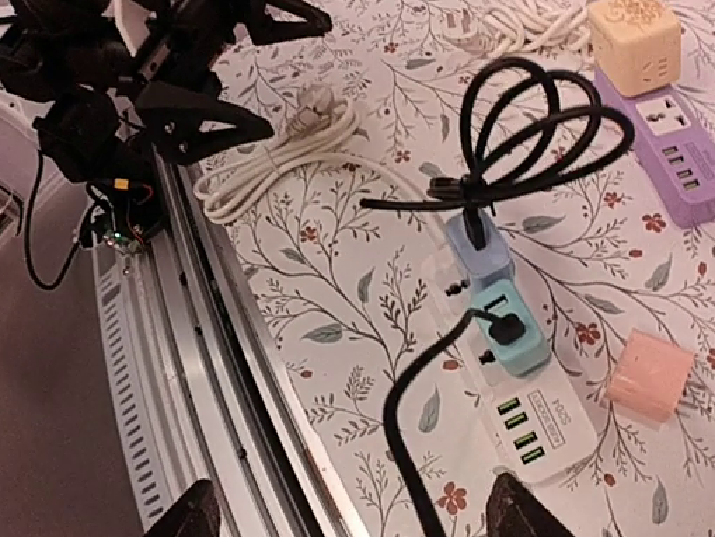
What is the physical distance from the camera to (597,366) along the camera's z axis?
266mm

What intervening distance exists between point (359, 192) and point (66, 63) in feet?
0.869

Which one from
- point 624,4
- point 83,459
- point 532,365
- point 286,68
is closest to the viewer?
point 532,365

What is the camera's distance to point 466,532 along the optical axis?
250 mm

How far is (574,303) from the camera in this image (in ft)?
0.951

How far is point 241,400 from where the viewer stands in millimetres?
351

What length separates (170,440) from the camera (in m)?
0.351

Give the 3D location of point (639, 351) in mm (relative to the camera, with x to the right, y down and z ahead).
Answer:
(160, 47, 236)

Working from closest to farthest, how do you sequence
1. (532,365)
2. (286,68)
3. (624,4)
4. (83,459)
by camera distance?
(532,365), (624,4), (83,459), (286,68)

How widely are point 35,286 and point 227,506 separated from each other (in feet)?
1.409

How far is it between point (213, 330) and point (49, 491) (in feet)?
0.831

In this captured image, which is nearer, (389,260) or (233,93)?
(389,260)

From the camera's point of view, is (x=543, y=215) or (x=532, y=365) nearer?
(x=532, y=365)

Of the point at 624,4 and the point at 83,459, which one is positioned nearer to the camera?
the point at 624,4

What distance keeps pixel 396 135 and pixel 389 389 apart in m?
0.226

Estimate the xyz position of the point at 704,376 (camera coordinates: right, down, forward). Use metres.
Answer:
(0.212, 0.067, 0.234)

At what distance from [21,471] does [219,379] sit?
0.953 ft

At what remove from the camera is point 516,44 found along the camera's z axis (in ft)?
1.295

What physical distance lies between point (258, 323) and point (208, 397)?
0.073 metres

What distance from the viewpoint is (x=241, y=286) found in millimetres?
402

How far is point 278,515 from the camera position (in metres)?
0.294

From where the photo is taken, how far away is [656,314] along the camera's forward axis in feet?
0.865

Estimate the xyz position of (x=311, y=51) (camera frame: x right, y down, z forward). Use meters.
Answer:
(-0.054, -0.262, 0.535)
